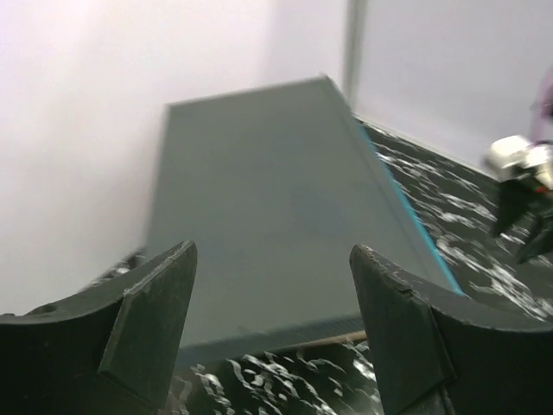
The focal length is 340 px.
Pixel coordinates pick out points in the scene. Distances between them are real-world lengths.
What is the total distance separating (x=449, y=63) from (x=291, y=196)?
0.66 m

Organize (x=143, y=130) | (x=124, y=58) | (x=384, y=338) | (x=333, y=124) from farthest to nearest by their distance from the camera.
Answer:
1. (x=143, y=130)
2. (x=124, y=58)
3. (x=333, y=124)
4. (x=384, y=338)

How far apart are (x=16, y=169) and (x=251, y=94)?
0.38 meters

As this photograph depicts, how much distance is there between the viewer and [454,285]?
29.2 centimetres

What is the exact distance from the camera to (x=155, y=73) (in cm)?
58.4

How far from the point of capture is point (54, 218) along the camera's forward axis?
1.915 ft

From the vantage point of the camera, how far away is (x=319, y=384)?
55.1 centimetres

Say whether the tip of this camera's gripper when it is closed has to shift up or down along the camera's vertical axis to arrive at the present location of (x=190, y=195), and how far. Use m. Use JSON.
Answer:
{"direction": "up", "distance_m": 0.037}

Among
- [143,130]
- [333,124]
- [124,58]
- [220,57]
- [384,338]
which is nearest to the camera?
[384,338]

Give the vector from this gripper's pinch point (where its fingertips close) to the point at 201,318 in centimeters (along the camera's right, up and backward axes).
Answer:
(-6.4, -7.5, -14.4)

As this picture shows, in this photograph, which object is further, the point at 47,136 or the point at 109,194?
the point at 109,194

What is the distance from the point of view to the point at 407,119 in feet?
3.17

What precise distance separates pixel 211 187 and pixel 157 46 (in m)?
0.31

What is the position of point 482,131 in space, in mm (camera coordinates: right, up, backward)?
(512, 197, -833)

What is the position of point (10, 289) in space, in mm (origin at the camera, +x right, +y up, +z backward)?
(-474, -140, -592)

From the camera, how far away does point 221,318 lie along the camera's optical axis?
29.2 centimetres

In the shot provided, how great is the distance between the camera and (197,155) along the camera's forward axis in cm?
46.8

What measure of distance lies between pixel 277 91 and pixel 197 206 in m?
0.28

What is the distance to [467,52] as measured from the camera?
2.473 ft

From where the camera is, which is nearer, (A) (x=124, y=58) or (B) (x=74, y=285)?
(A) (x=124, y=58)

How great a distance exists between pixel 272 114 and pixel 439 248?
450 mm

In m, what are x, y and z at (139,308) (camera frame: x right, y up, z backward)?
(-0.036, -0.026, -0.088)

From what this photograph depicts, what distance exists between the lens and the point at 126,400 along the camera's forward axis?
8.3 centimetres

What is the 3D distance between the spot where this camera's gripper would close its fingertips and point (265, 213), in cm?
22.8

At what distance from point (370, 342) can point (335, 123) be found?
412mm

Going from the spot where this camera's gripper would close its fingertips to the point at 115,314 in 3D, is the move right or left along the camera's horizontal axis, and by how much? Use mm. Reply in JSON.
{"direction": "left", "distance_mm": 35}

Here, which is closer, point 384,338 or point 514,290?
point 384,338
